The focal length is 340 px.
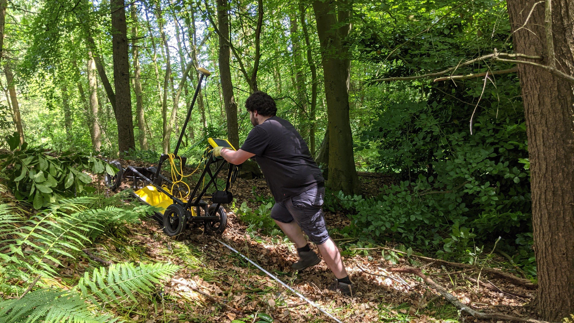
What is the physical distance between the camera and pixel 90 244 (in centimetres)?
298

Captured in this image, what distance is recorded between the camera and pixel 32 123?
23703 millimetres

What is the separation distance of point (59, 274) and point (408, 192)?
438 centimetres

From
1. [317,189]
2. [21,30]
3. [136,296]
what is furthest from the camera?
[21,30]

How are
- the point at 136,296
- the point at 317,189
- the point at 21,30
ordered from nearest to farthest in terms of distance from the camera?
the point at 136,296 < the point at 317,189 < the point at 21,30

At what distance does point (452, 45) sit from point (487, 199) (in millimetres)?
2720

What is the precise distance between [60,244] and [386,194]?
239 inches

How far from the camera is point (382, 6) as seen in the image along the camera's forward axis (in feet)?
14.6

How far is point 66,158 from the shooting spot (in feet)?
11.5

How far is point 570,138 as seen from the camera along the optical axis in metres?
2.58

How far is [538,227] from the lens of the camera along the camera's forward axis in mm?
2830

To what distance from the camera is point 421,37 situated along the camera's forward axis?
5562 mm

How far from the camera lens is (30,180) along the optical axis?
3.20 metres

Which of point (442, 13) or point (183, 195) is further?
point (442, 13)

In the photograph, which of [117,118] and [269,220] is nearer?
[269,220]

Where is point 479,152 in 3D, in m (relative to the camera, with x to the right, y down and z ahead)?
(2.70, -0.13, 4.79)

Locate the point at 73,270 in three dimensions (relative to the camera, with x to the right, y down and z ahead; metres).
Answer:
(-1.61, 0.82, 2.59)

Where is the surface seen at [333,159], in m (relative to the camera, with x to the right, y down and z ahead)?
(0.93, -0.03, 6.91)

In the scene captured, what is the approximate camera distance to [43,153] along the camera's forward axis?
11.4 feet

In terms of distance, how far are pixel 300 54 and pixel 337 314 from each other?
804 cm

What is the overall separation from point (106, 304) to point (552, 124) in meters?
3.53

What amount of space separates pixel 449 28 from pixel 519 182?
2.88 m

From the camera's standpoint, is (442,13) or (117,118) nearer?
(442,13)
